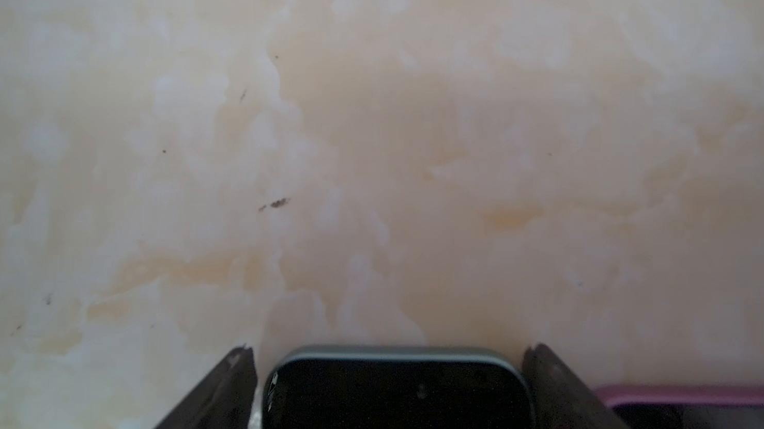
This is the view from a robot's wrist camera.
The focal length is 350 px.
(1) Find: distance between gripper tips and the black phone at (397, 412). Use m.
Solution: about 0.011 m
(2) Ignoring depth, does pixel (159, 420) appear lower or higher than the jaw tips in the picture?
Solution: lower
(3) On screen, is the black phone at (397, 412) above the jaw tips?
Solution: no
